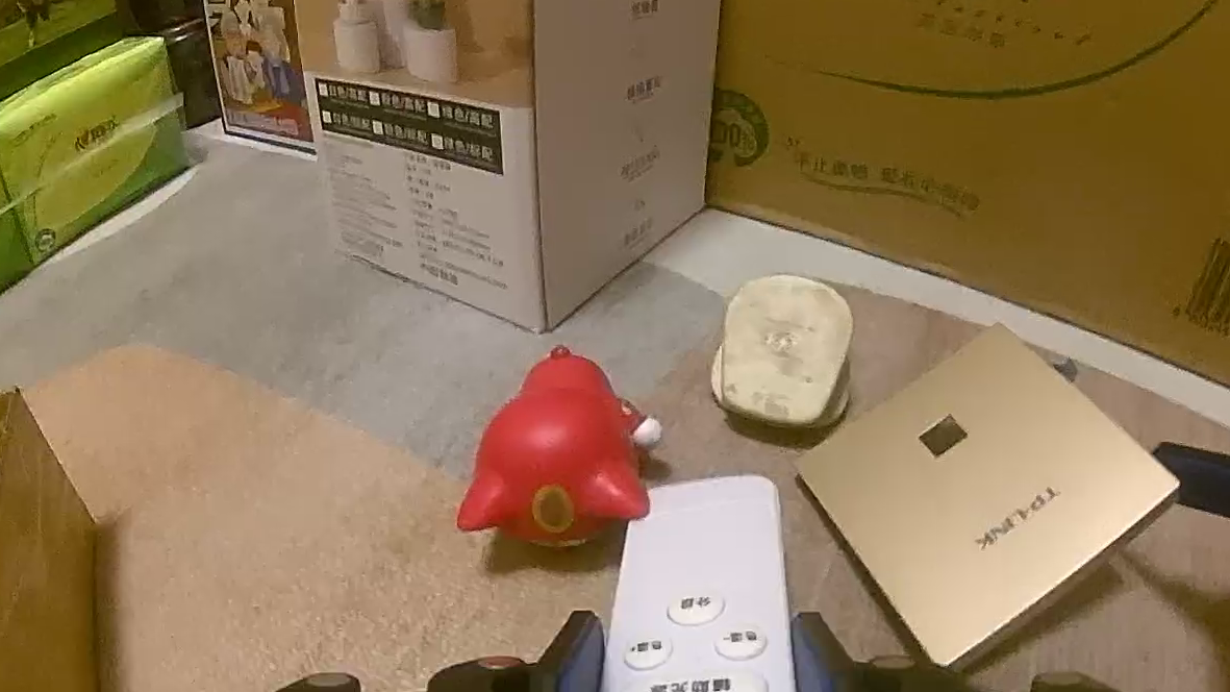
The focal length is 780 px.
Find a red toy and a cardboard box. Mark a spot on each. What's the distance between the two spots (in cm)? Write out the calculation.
Red toy: at (560, 449), depth ≈ 20.1 cm
Cardboard box: at (508, 6), depth ≈ 21.1 cm
Difference across the image ≈ 13.9 cm
Depth difference = 21.1 - 20.1 = 1.0 cm
Total distance = √(difference across the image² + depth difference²) = √(13.9² + 1.0²) = 13.9 cm
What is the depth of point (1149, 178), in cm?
27.3
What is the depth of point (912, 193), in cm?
32.9
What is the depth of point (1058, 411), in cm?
20.9
